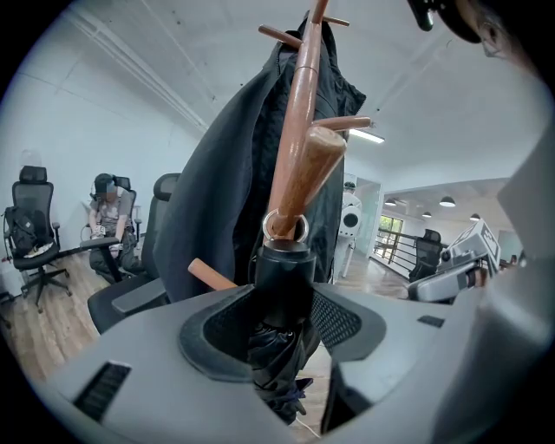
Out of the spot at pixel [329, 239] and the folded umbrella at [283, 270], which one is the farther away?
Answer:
The spot at pixel [329, 239]
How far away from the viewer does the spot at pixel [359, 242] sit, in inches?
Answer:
Roughly 159.5 in
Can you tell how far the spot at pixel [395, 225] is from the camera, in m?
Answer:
Roughly 3.569 m
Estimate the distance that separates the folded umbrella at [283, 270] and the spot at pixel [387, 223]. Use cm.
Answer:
Roughly 525.3 cm
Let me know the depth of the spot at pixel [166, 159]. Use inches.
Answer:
Roughly 93.3 in
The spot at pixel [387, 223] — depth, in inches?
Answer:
Roughly 149.1 in
